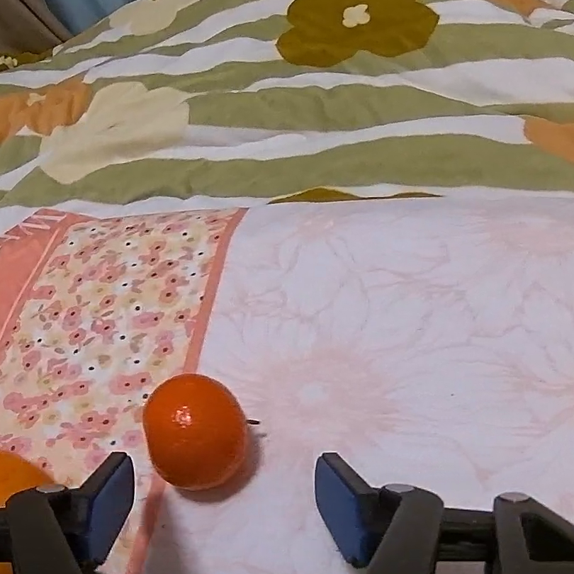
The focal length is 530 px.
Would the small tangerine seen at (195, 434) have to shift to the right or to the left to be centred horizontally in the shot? Right
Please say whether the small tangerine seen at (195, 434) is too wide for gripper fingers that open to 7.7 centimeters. No
